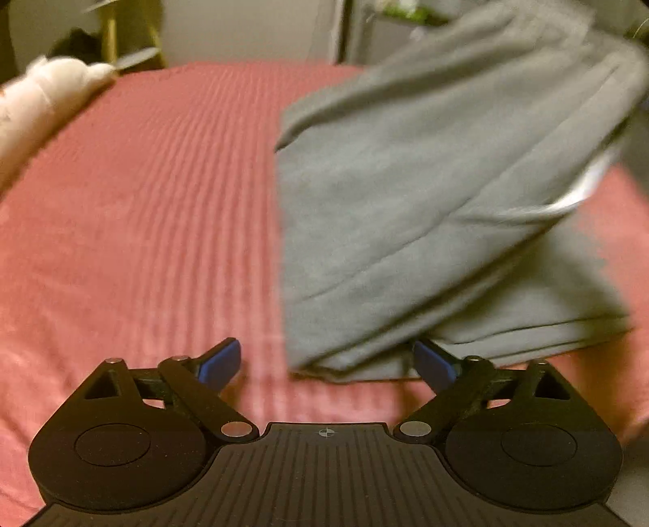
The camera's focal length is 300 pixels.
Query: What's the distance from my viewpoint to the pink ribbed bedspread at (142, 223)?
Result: 0.233 meters
